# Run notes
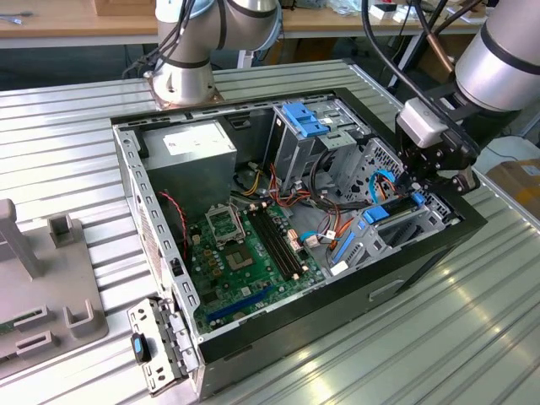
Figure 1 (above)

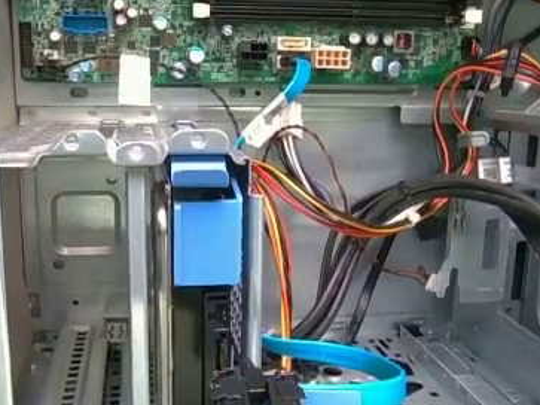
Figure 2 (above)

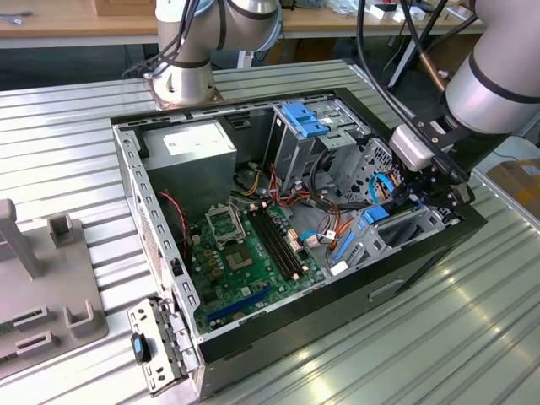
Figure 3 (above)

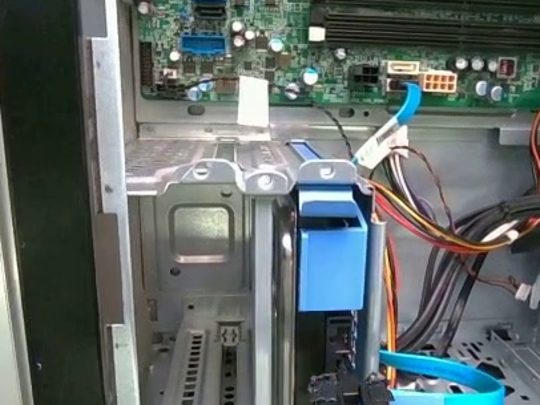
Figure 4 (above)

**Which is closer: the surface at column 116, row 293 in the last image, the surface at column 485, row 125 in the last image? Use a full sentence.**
Of the surface at column 116, row 293 in the last image and the surface at column 485, row 125 in the last image, the shallower in depth is the surface at column 116, row 293 in the last image.

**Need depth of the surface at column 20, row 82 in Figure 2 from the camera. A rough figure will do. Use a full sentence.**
The camera is separated from the surface at column 20, row 82 in Figure 2 by 30 cm.

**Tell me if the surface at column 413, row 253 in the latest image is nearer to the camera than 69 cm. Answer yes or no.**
yes

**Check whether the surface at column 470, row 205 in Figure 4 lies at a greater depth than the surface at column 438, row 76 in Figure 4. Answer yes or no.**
yes

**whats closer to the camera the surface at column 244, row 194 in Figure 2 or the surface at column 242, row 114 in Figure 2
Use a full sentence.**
Between the surface at column 242, row 114 in Figure 2 and the surface at column 244, row 194 in Figure 2, the nearer to the camera turns out to be the surface at column 244, row 194 in Figure 2.

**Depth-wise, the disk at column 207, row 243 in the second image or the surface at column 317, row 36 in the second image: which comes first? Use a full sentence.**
Weighing the disk at column 207, row 243 in the second image against the surface at column 317, row 36 in the second image for camera distance, the nearer is the disk at column 207, row 243 in the second image.

